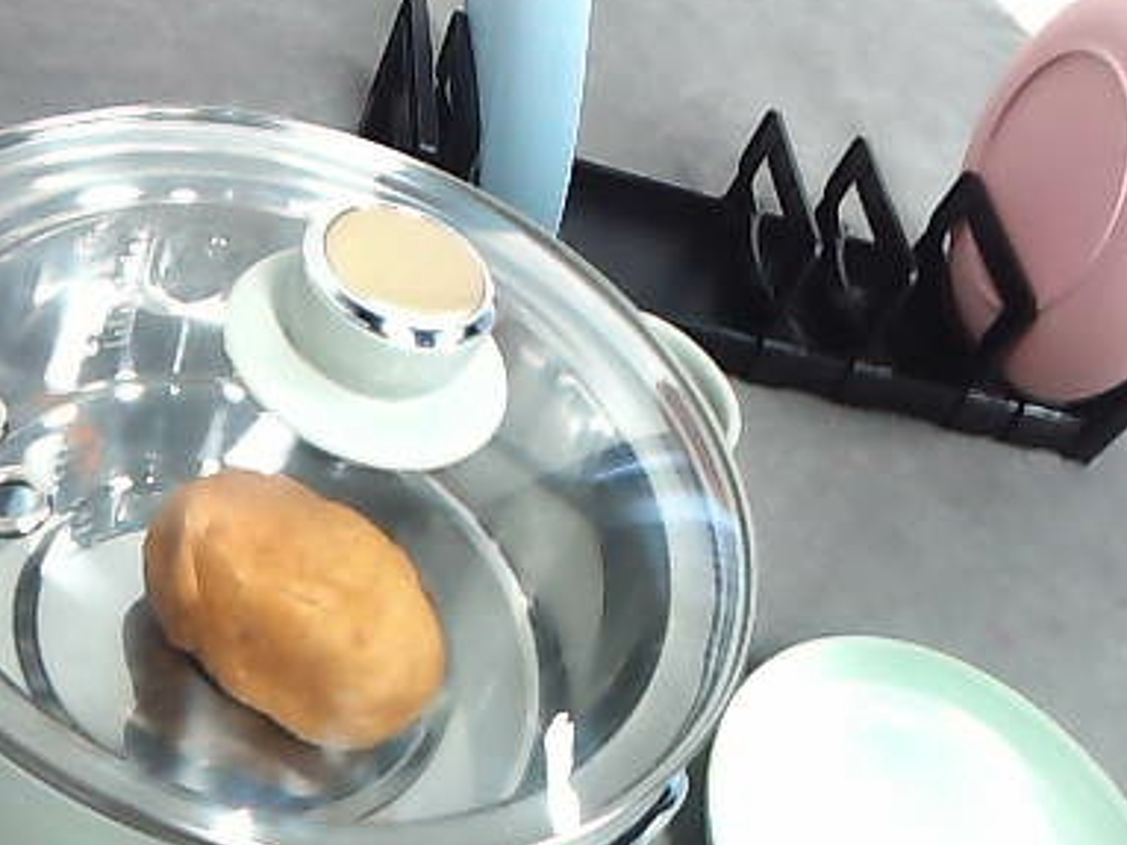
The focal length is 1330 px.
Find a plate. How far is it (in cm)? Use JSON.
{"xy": [875, 761], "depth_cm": 54.0}
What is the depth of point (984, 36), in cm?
102.2
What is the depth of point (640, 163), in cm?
74.7
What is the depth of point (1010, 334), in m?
0.674
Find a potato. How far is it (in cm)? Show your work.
Pixel: (292, 599)
Edges: (161, 515), (432, 696)
Apparent span = sqrt((432 - 161)^2 + (696 - 515)^2) = 326 px
Real span: about 9.1 cm
Depth = focal length * real span / apparent span = 1330 * 9.1 / 326 = 37.1 cm
